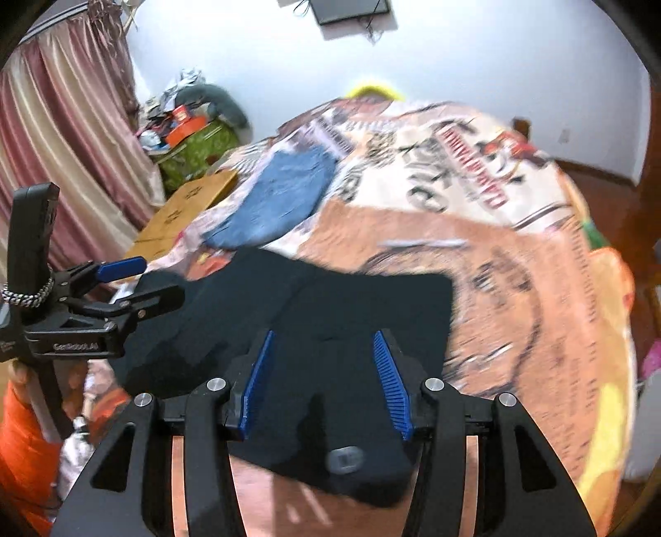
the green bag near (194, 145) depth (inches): 50.2
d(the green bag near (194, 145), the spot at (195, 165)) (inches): 5.6
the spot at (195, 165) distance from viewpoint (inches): 54.1
